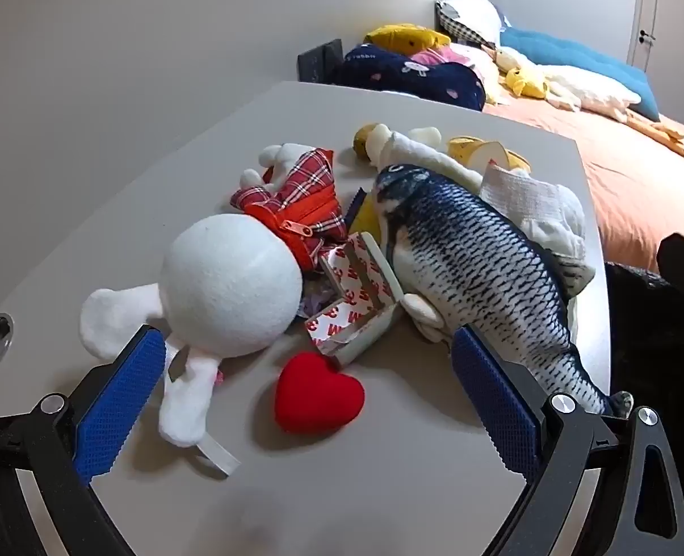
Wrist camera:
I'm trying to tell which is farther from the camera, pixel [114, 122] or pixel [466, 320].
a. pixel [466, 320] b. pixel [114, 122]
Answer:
b
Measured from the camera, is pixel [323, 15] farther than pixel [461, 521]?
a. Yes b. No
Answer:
a
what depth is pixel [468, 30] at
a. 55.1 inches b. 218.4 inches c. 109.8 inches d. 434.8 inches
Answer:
a
